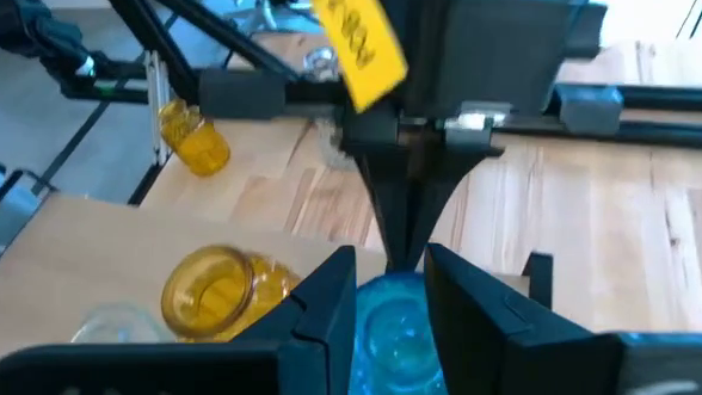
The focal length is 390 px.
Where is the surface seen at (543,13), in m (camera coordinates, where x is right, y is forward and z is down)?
(0.052, 0.102, -0.050)

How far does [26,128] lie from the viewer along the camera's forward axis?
208.2cm

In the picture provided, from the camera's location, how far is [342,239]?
1.422 feet

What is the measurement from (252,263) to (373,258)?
0.11 metres

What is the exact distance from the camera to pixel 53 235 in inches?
12.64

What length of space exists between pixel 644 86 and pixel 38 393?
0.56 metres

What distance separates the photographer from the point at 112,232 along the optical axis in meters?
0.31

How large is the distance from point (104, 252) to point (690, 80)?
0.63 meters

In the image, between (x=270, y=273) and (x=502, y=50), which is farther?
(x=270, y=273)

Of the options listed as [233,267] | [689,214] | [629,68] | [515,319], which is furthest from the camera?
[629,68]

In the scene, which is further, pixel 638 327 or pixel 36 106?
pixel 36 106

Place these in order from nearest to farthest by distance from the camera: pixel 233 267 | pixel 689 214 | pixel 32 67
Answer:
pixel 233 267 < pixel 689 214 < pixel 32 67

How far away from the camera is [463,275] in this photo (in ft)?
0.27

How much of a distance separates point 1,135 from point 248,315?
8.918ft

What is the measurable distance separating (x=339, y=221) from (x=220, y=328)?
1.019 feet

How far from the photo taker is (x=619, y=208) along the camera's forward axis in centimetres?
38.9

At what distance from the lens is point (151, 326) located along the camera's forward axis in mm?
186

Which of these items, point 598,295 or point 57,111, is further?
point 57,111

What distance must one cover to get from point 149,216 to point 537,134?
1.382 ft

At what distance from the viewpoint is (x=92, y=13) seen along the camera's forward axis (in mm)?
2623

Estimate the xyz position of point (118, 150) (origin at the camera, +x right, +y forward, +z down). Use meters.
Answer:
(-1.109, 1.842, -0.222)

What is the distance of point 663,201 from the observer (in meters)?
0.38

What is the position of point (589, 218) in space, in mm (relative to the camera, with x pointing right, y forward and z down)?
(243, 389, 22)
